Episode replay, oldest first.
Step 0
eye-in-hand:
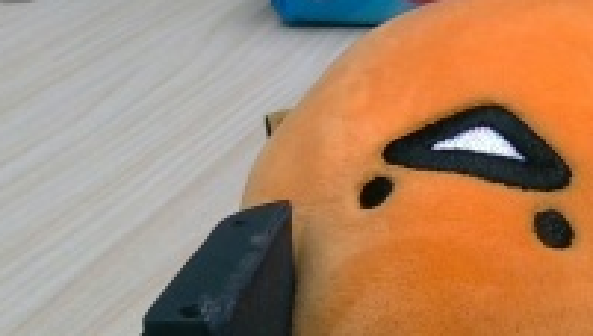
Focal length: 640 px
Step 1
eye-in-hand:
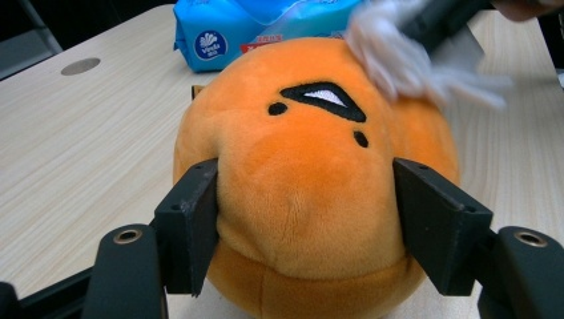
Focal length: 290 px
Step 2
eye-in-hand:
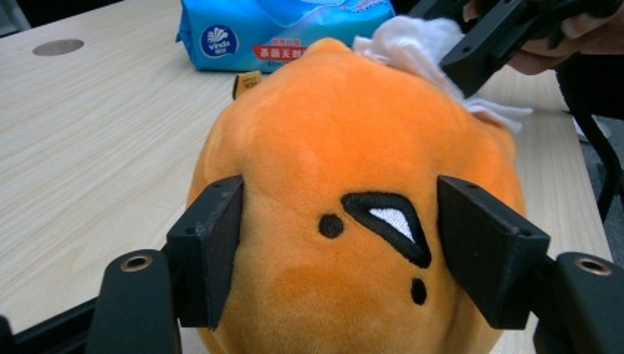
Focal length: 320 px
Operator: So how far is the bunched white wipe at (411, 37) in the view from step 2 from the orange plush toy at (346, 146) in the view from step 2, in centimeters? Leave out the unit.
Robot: 8.0
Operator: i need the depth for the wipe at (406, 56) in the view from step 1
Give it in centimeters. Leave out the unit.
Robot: 10.7
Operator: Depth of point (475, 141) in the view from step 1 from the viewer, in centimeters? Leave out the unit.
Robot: 19.9
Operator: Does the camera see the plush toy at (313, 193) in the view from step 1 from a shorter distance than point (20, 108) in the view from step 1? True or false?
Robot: True.
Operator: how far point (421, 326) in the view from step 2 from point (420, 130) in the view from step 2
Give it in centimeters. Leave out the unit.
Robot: 5.3
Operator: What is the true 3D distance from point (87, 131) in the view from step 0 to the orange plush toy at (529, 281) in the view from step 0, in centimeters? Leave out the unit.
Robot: 24.6
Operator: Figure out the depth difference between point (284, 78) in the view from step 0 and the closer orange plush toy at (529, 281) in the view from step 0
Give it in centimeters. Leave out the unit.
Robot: 23.0
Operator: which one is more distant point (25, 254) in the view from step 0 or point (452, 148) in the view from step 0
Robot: point (25, 254) in the view from step 0
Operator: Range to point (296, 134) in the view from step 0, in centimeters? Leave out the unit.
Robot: 10.6
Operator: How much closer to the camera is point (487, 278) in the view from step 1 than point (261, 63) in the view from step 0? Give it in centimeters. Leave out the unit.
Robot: 25.9
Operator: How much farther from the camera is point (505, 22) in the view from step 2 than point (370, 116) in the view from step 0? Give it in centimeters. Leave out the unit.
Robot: 3.3
